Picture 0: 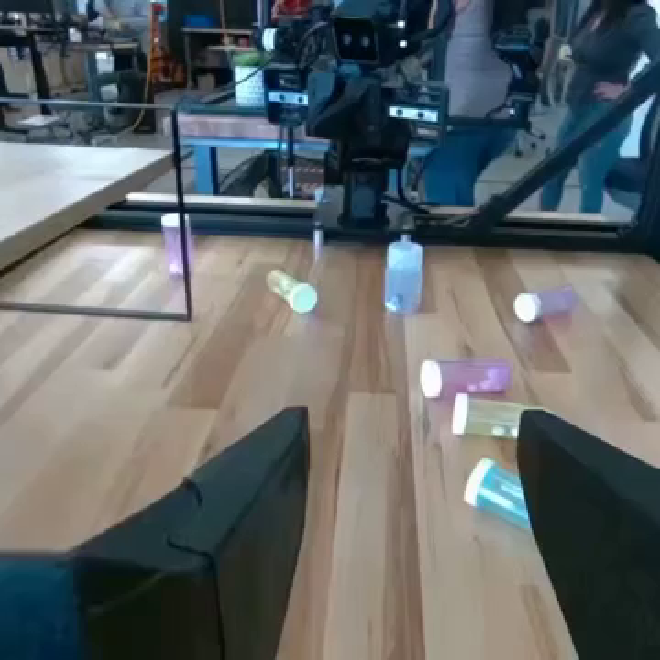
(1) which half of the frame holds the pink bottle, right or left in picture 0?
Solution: right
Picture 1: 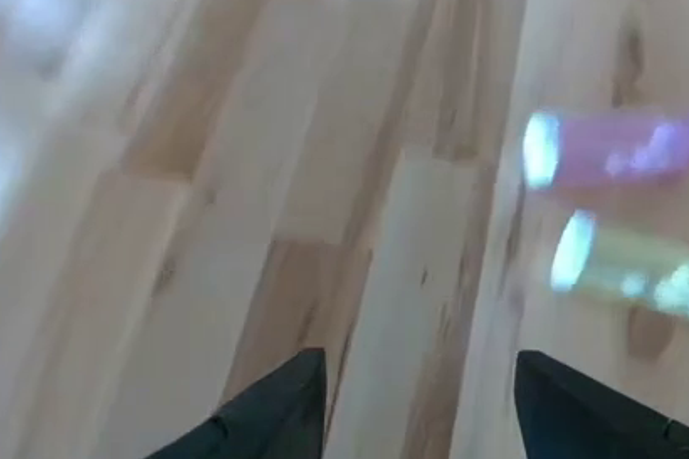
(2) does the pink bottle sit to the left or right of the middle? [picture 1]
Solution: right
